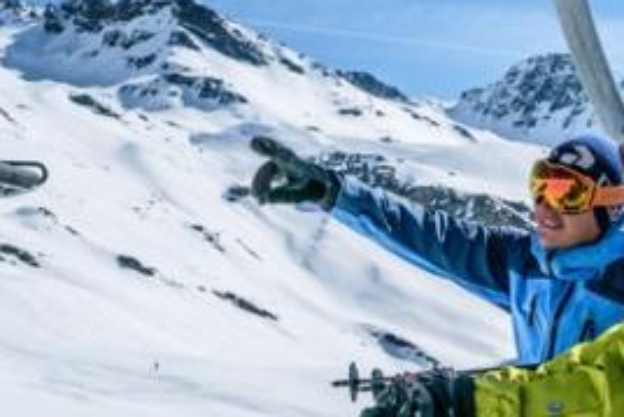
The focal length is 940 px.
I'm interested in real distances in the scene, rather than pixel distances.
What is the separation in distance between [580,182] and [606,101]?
611mm

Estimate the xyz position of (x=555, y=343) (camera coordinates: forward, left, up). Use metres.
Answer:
(3.94, -1.05, -0.58)

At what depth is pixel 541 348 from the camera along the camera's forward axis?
4136 millimetres

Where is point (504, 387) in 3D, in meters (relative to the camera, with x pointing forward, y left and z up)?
(1.95, -0.41, -0.38)

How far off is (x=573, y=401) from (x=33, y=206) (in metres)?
68.8

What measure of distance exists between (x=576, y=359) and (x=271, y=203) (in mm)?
3022

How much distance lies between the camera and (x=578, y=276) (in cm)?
387

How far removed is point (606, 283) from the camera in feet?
12.4

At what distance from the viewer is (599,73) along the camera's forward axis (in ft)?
11.2

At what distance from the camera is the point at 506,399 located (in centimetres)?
193

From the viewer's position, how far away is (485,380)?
78.5 inches

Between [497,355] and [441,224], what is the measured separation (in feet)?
223

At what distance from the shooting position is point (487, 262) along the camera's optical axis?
199 inches

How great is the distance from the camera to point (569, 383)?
1869mm

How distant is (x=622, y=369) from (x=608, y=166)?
244 centimetres

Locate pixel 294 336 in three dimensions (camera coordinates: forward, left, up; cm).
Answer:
(5766, 100, -784)

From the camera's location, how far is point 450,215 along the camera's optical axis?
5354 mm
